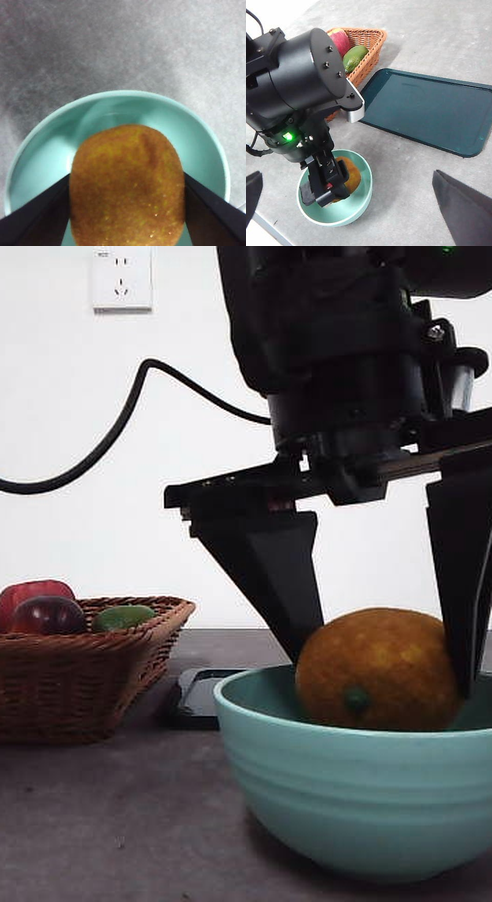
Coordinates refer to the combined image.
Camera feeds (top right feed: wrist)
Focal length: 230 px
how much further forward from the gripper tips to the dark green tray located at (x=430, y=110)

0.32 m in the pointing direction.

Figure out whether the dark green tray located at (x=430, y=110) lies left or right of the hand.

I'm going with right.

